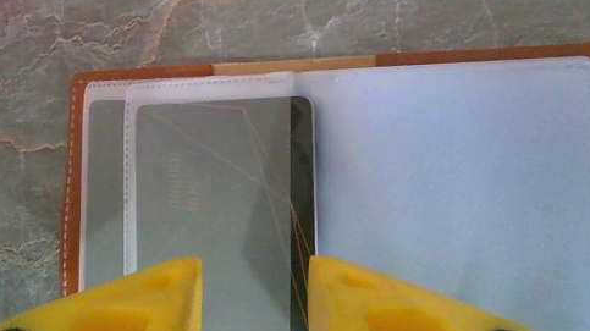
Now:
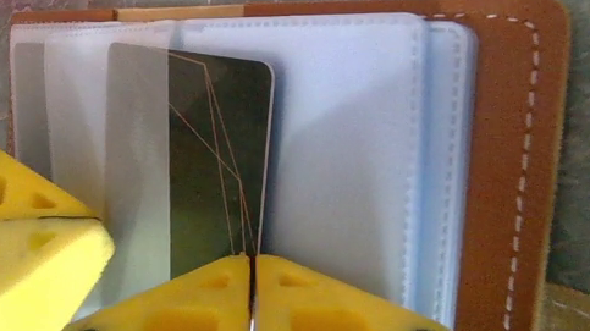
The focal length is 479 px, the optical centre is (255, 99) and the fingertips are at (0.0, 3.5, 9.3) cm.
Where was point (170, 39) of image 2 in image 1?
[290, 90]
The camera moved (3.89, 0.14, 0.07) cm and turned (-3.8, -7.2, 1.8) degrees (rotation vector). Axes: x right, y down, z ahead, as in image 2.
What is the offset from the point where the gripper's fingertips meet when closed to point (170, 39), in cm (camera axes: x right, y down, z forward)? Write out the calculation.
In image 1: (290, 90)
Lens distortion: small
Without the rotation = (290, 90) rotated by (3.8, 7.2, -1.8) degrees = (351, 56)
Disparity in x = 351 − 170 = 181 px
Pixels from centre = 351 − 255 = 96 px
Depth = (focal length × move right − pixels from centre × move ahead) ÷ disparity = (479 × 3.89 − 96 × 0.07) ÷ 181 = (1863.31 − 6.72) ÷ 181 = 1856.59 ÷ 181 = 10.3 cm
Right of the camera = (x − centre x) × depth ÷ focal length = (170 − 255) × 10.3 ÷ 479 = -1.8 cm
Down from the camera = (y − centre y) × depth ÷ focal length = (39 − 99) × 10.3 ÷ 479 = -1.3 cm
From the fingertips = (right, down, depth) − fingertips = (-1.8, -1.3, 10.3) − (0.0, 3.5, 9.3) = (-1.8, -4.8, 1.0) cm
Between the fingers? no
